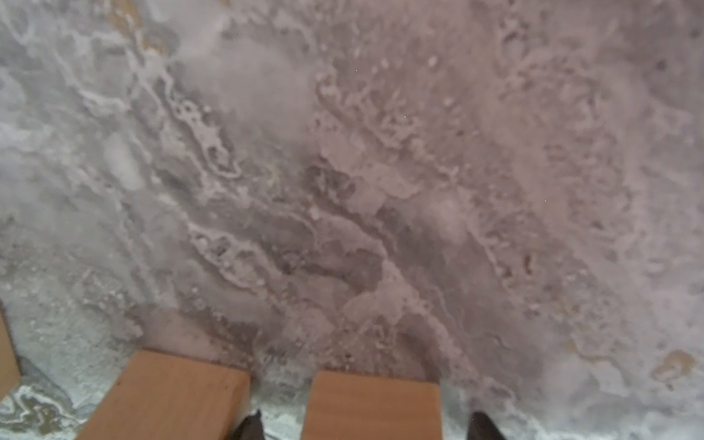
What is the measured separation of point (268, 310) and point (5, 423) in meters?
0.10

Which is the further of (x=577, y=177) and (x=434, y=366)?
(x=434, y=366)

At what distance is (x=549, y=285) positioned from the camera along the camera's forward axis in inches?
3.11

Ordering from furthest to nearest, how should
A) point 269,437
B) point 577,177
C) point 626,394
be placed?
point 269,437 → point 626,394 → point 577,177

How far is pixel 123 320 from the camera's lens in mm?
99

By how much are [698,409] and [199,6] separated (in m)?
0.13

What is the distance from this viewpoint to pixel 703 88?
0.06m

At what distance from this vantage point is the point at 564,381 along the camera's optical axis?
0.09 metres

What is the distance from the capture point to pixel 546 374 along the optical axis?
9.0 cm

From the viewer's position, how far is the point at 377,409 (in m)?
0.09

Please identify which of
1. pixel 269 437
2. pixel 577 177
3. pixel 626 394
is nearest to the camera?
pixel 577 177

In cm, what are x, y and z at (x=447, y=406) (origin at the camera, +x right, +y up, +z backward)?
(2.4, -4.3, -10.0)

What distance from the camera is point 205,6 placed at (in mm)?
62

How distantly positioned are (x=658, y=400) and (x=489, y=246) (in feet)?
0.18

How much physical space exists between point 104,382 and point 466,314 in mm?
98

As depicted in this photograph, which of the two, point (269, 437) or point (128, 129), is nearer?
point (128, 129)

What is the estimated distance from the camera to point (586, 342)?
0.278 ft

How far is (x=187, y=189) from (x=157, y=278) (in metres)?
0.02

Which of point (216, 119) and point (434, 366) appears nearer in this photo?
point (216, 119)

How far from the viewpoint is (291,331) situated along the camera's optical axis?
0.09 metres

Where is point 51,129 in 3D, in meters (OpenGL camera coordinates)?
(-0.056, 0.016, -0.076)

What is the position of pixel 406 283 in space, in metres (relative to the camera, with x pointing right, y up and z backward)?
(0.011, -0.012, -0.083)
